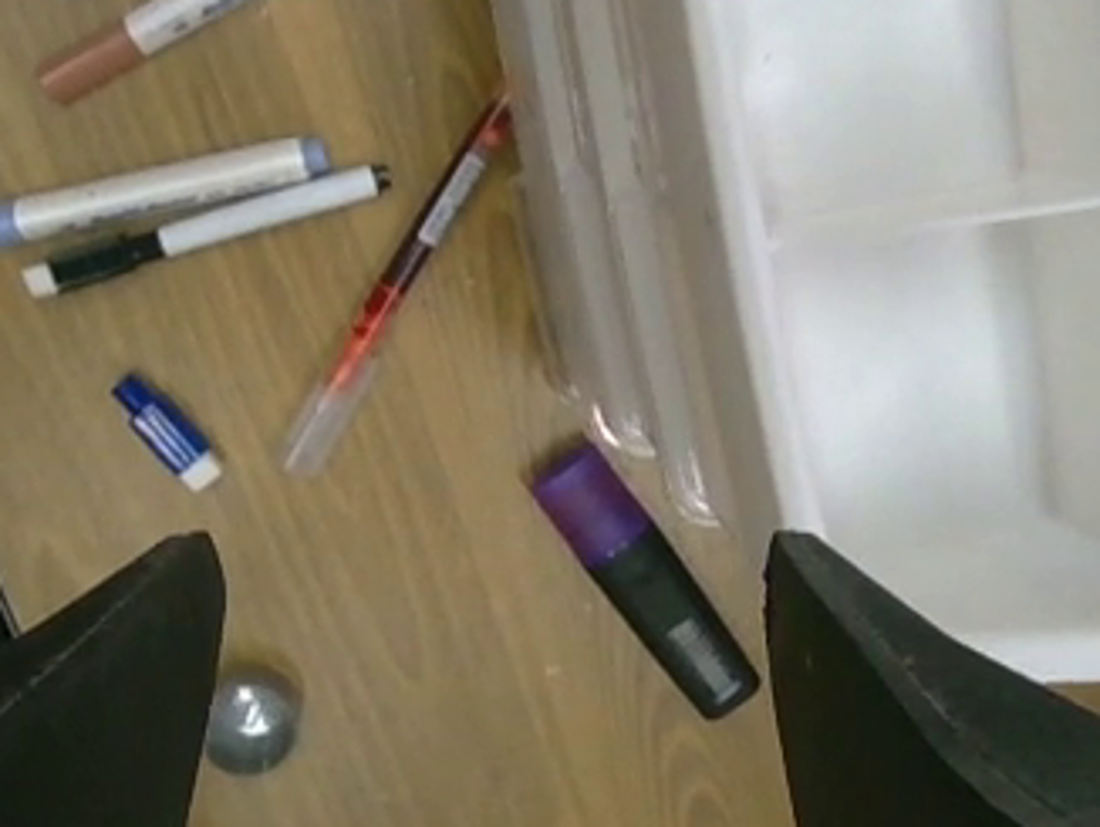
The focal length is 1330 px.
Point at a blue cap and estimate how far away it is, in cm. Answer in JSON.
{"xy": [167, 430], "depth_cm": 40.4}
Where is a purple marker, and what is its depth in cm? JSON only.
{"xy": [642, 578], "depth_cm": 42.9}
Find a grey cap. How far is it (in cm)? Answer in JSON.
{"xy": [254, 724], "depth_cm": 42.0}
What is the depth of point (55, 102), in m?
0.392
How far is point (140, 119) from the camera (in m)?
0.396
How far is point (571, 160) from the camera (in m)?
0.338
